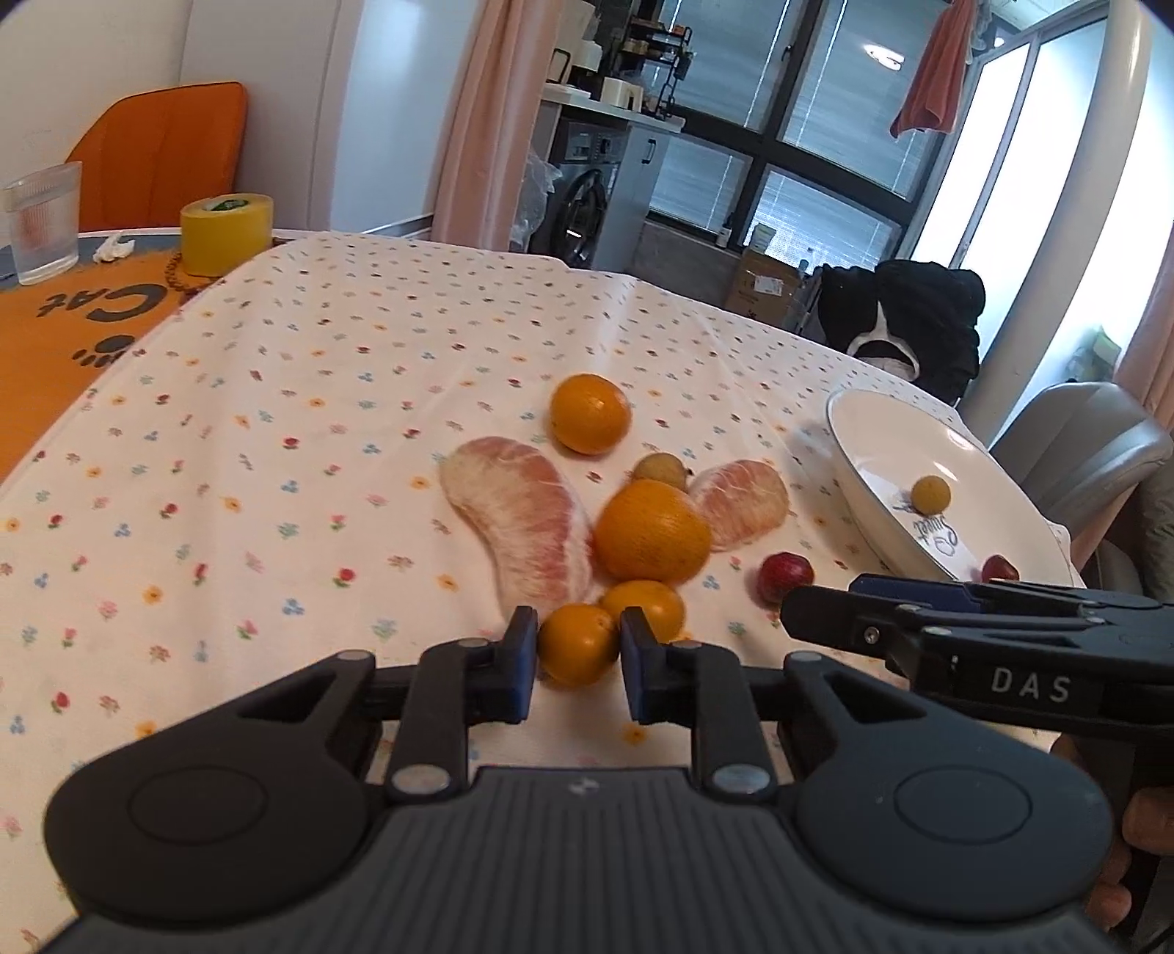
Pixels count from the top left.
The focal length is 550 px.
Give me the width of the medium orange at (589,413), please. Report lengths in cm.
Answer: 3.9
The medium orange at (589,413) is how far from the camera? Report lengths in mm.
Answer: 244
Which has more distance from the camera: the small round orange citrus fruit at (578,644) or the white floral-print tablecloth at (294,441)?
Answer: white floral-print tablecloth
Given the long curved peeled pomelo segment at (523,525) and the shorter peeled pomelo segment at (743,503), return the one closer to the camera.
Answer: long curved peeled pomelo segment
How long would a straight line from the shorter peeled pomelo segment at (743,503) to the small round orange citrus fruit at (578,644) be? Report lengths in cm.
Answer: 12.7
